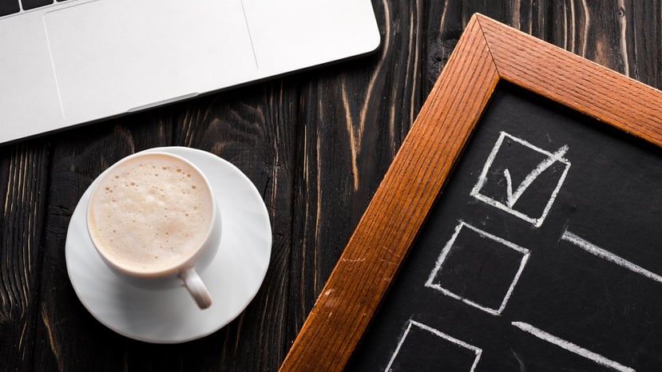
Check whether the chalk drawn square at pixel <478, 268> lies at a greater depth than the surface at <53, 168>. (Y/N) N
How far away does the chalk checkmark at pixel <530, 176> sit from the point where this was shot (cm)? approximately 67.6 cm
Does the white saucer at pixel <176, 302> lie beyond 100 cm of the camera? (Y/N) N
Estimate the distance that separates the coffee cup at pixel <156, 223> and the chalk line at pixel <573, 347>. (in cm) approximately 29.0 cm
